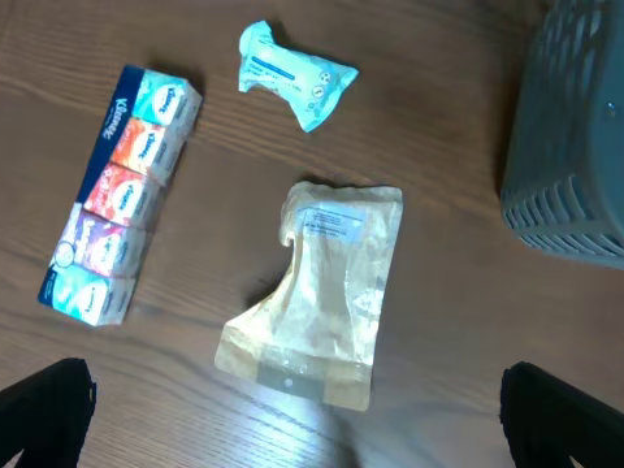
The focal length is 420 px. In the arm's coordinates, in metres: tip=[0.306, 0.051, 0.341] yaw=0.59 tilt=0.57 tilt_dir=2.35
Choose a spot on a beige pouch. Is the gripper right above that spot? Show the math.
Beige pouch: at (319, 293)
Where the gripper would land: (332, 302)
Offset right in the image ≈ -0.013 m
Offset up in the image ≈ 0.010 m
Image right, in the arm's axes = (cos(yaw), sin(yaw)) = (cos(0.59), sin(0.59)) = (0.831, 0.556)
Image up, in the arm's axes = (-sin(yaw), cos(yaw)) = (-0.556, 0.831)
Move = offset right × image right + offset up × image up = -0.013 × (0.831, 0.556) + 0.010 × (-0.556, 0.831) = (-0.016, 0.001) m
Target = tip + move = (0.306, 0.051) + (-0.016, 0.001) = (0.290, 0.052) m
Length of the move = √((-0.016)² + 0.001²) = 0.016 m
Lined up (within 0.02 m)? 0.016 < 0.02, so yes
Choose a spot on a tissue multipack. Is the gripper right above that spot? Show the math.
Tissue multipack: at (124, 195)
Where the gripper would land: (332, 302)
Offset right in the image ≈ -0.208 m
Offset up in the image ≈ 0.104 m
Image right, in the arm's axes = (cos(yaw), sin(yaw)) = (cos(0.59), sin(0.59)) = (0.831, 0.556)
Image up, in the arm's axes = (-sin(yaw), cos(yaw)) = (-0.556, 0.831)
Move = offset right × image right + offset up × image up = -0.208 × (0.831, 0.556) + 0.104 × (-0.556, 0.831) = (-0.231, -0.029) m
Target = tip + move = (0.306, 0.051) + (-0.231, -0.029) = (0.075, 0.022) m
Length of the move = √((-0.231)² + (-0.029)²) = 0.233 m
Lined up (within 0.02 m)? 0.233 ≥ 0.02, so no
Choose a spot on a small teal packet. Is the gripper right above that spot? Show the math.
Small teal packet: at (295, 76)
Where the gripper would land: (332, 302)
Offset right in the image ≈ -0.037 m
Offset up in the image ≈ 0.228 m
Image right, in the arm's axes = (cos(yaw), sin(yaw)) = (cos(0.59), sin(0.59)) = (0.831, 0.556)
Image up, in the arm's axes = (-sin(yaw), cos(yaw)) = (-0.556, 0.831)
Move = offset right × image right + offset up × image up = -0.037 × (0.831, 0.556) + 0.228 × (-0.556, 0.831) = (-0.158, 0.169) m
Target = tip + move = (0.306, 0.051) + (-0.158, 0.169) = (0.148, 0.220) m
Length of the move = √((-0.158)² + 0.169²) = 0.231 m
Lined up (within 0.02 m)? 0.231 ≥ 0.02, so no
